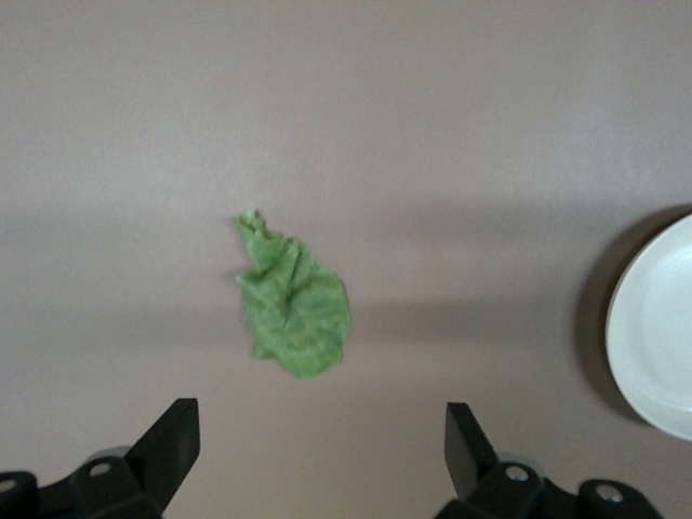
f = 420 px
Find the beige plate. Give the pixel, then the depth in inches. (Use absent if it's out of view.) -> 655,330, 13 in
